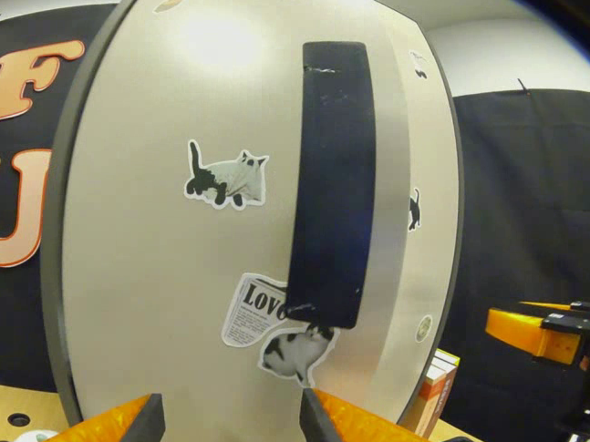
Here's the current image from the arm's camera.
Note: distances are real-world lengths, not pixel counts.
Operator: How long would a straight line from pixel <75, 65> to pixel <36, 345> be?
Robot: 82.0 centimeters.
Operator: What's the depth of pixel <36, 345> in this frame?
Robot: 41.4 centimeters.
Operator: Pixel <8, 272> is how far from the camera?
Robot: 39.4 centimeters.
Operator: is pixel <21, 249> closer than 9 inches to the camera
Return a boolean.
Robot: False
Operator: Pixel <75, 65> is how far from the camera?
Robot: 49.1 centimeters.
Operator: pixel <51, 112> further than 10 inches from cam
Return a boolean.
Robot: True
